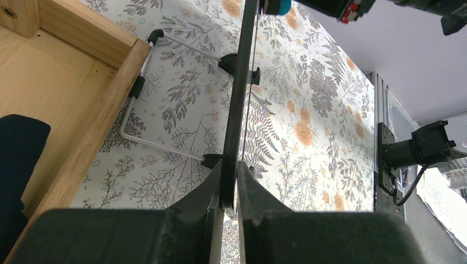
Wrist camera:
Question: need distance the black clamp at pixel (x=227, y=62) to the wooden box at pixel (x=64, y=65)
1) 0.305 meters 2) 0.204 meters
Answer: 2

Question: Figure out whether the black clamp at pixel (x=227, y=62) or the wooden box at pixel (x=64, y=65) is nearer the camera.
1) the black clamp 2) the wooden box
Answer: 2

